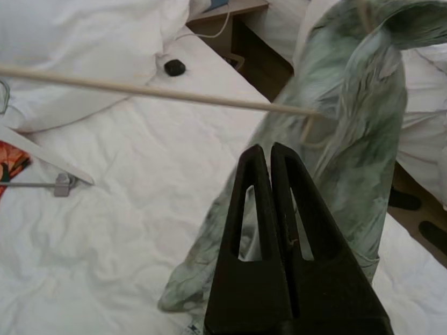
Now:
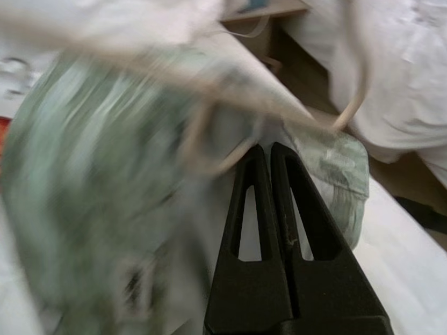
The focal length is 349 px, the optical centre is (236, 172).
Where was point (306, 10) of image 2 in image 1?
[266, 6]
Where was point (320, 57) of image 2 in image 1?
[283, 51]
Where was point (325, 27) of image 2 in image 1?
[286, 22]
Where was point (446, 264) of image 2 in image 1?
[407, 239]
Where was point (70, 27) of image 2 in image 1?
[46, 46]
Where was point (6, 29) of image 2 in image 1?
out of view
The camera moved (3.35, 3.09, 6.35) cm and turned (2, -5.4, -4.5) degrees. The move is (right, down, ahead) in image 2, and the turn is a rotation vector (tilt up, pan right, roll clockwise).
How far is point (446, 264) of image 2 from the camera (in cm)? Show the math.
Match in image 1: (407, 239)
Lens distortion: small
Corrected for the turn = (407, 239) rotated by (-2, 5.4, 4.5) degrees = (445, 271)
Disparity in y = 271 - 264 = 7 px, too small to triangulate
Depth by eye: about 57.8 cm
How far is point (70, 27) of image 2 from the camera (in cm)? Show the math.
Match in image 1: (46, 46)
Lens distortion: small
Corrected for the turn = (46, 46) rotated by (-2, 5.4, 4.5) degrees = (98, 52)
Disparity in x = 98 - 70 = 28 px
Pixels from centre = 98 - 236 = -138 px
Depth = (focal length * move right - pixels from centre * move ahead) / disparity = (349 * 3.35 - (-138) * 6.35) / 28 = (1169.15 - (-876.3)) / 28 = 2045.45 / 28 = 73.1 cm
